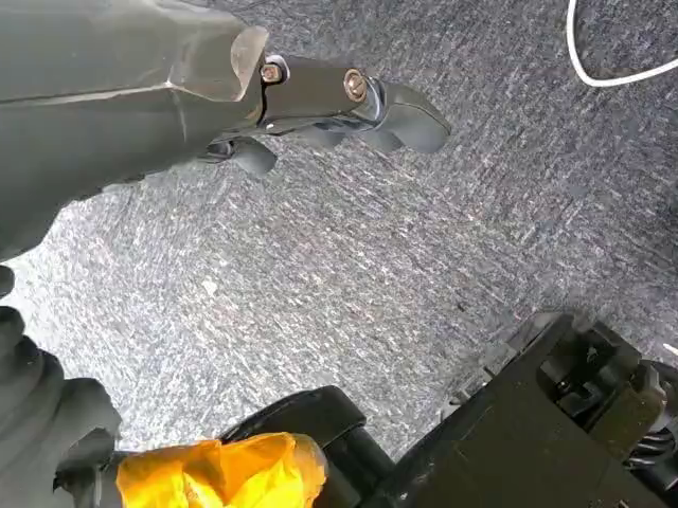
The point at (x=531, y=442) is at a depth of 12.6 cm.
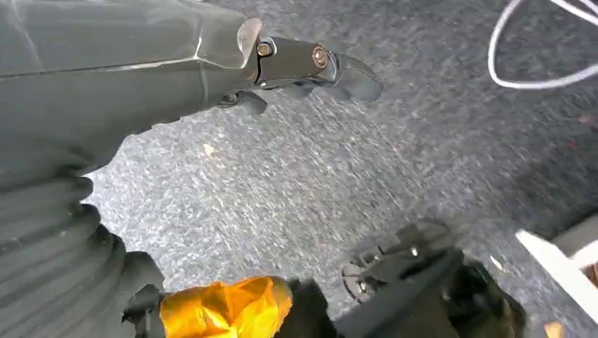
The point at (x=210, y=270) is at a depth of 51.8 cm.
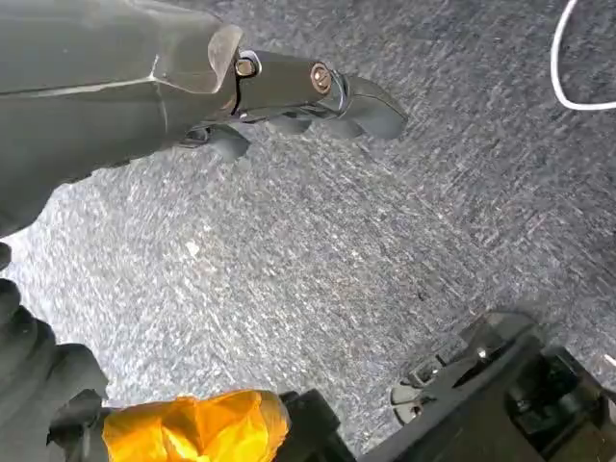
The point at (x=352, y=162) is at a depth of 39.3 cm.
